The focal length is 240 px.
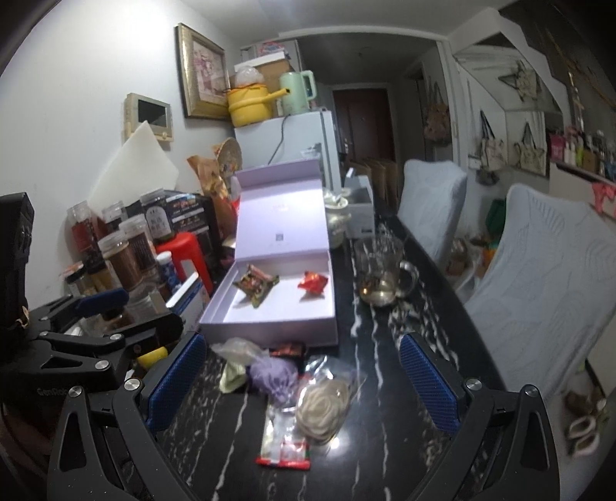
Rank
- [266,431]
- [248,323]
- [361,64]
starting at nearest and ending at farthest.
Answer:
[266,431] → [248,323] → [361,64]

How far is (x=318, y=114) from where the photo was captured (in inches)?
39.68

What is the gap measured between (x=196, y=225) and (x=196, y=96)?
0.65 metres

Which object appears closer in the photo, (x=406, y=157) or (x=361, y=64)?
(x=361, y=64)

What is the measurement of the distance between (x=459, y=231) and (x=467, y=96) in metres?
1.25

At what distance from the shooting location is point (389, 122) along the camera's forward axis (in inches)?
127.50

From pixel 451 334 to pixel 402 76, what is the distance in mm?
3560

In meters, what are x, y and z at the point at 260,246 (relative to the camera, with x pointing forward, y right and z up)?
(0.549, -0.100, 0.040)

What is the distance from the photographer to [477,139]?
1396 mm

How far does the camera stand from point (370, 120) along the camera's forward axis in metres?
3.29

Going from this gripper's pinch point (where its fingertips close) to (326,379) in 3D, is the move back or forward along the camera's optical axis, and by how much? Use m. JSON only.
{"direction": "forward", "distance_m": 0.135}

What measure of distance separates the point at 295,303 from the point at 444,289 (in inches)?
12.20

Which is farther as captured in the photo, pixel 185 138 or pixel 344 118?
pixel 344 118

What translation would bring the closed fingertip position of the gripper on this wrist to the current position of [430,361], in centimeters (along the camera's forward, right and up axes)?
(-4.9, 5.1, -0.4)

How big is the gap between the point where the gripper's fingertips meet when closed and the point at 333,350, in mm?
242

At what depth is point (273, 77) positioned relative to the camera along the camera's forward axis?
104.0cm

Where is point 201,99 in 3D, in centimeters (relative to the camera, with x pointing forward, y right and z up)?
(80.3, -45.1, 73.0)

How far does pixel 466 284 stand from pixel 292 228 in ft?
4.79

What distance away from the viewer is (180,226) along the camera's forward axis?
0.53 meters

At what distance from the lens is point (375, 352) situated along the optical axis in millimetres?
326

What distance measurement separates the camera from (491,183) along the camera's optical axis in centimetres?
153.2

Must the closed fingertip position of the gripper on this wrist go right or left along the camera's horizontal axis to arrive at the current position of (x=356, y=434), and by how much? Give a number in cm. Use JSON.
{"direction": "right", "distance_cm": 6.1}

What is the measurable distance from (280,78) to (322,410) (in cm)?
135.3

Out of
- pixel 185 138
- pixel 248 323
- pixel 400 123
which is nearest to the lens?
pixel 248 323

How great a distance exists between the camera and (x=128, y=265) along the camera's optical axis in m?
0.34

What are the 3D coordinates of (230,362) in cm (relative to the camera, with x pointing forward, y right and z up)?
(31.9, -10.8, -14.7)

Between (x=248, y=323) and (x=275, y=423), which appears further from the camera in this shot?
(x=248, y=323)
